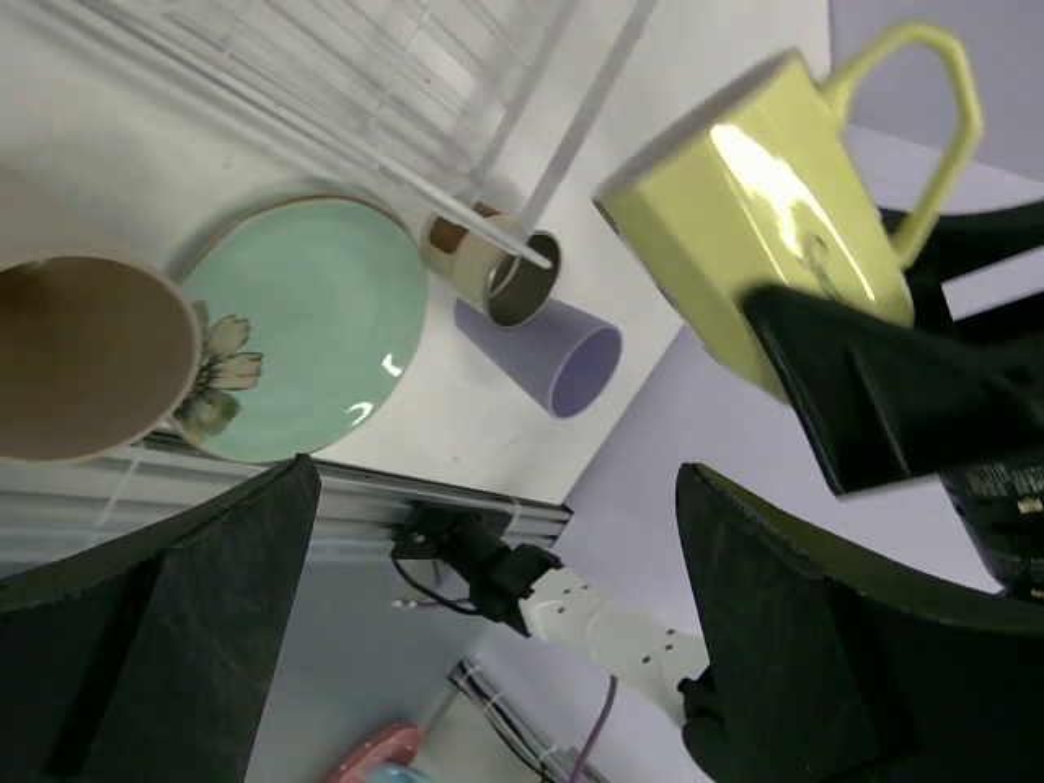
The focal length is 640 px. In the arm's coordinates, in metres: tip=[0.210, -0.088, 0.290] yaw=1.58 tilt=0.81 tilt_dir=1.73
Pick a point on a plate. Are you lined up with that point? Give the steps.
Plate: pixel (310, 294)
Where the gripper would land if lowered vertically: (68, 130)
Error right in the image ≈ 0.090 m
Error up in the image ≈ -0.132 m
Image right, in the arm's axes = (cos(yaw), sin(yaw)) = (cos(1.58), sin(1.58)) = (-0.009, 1.000)
Image up, in the arm's axes = (-sin(yaw), cos(yaw)) = (-1.000, -0.009)
Move = error right · image right + error up · image up = 0.090 · (-0.009, 1.000) + (-0.132) · (-1.000, -0.009) = (0.131, 0.091) m
Target = tip + move = (0.210, -0.088) + (0.131, 0.091) = (0.341, 0.003) m
Length of the move = √(0.131² + 0.091²) = 0.160 m
Lined up (within 0.02 m)? 0.160 ≥ 0.02, so no
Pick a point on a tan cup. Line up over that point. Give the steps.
Tan cup: pixel (100, 333)
Where the gripper would land if lowered vertically: (68, 130)
Error right in the image ≈ -0.038 m, ignoring height (the point only appears right of the landing spot because of the viewpoint)
Error up in the image ≈ -0.058 m
Image right, in the arm's axes = (cos(yaw), sin(yaw)) = (cos(1.58), sin(1.58)) = (-0.009, 1.000)
Image up, in the arm's axes = (-sin(yaw), cos(yaw)) = (-1.000, -0.009)
Move = error right · image right + error up · image up = -0.038 · (-0.009, 1.000) + (-0.058) · (-1.000, -0.009) = (0.058, -0.037) m
Target = tip + move = (0.210, -0.088) + (0.058, -0.037) = (0.268, -0.125) m
Length of the move = √(0.058² + (-0.037)²) = 0.069 m
Lined up before the move (within 0.02 m)? 0.069 ≥ 0.02, so no
